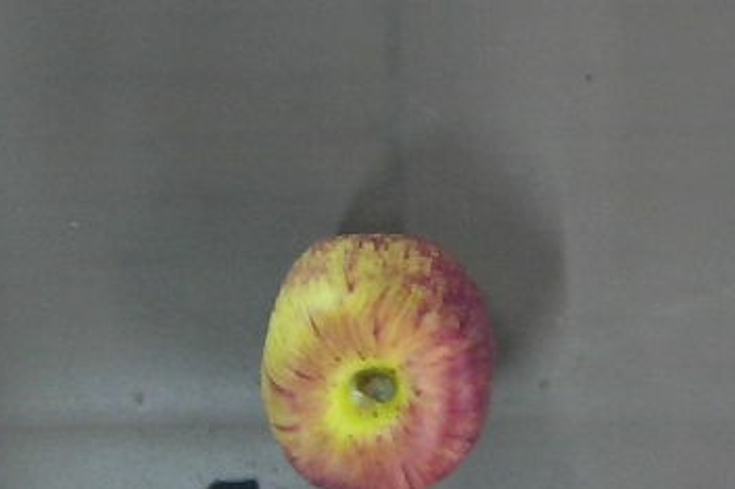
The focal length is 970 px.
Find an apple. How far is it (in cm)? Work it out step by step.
Location: (381, 339)
Edge pixels: (262, 365), (491, 365)
Apparent size = 491 - 262 = 229 px
Physical size ≈ 6.1 cm
Distance = focal length · physical size / apparent size = 970 · 6.1 / 229 = 25.8 cm
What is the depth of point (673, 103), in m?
0.309
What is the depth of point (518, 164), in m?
0.311
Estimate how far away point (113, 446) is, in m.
0.317
